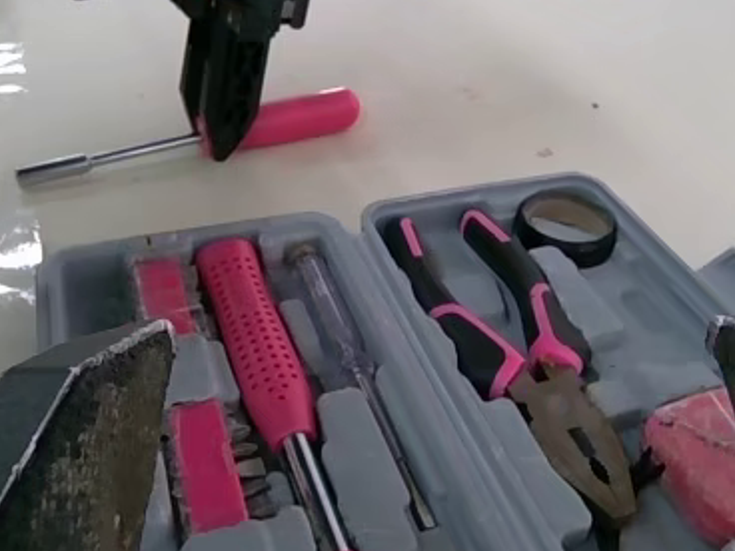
- pixel column 436, row 94 z distance from camera: 0.460 m.
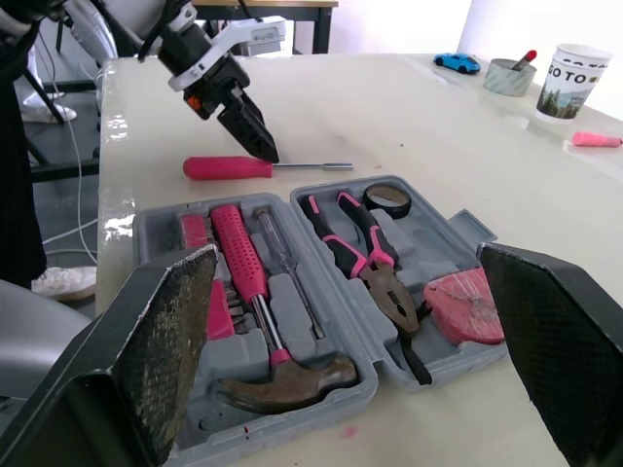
- pixel column 302, row 205 z distance from camera: 0.339 m.
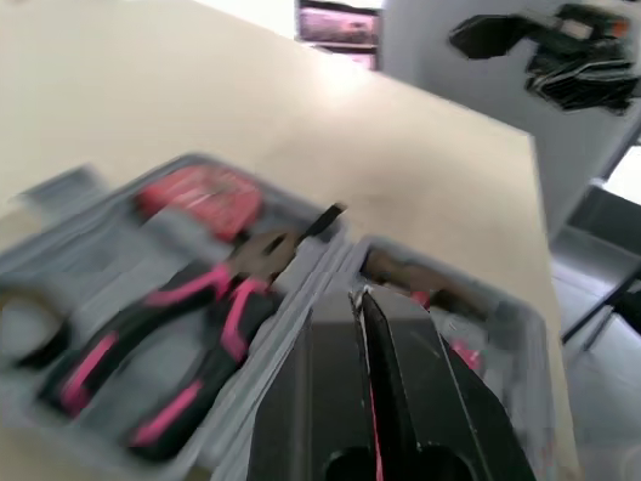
- pixel column 385, row 318 z distance from camera: 0.077 m.
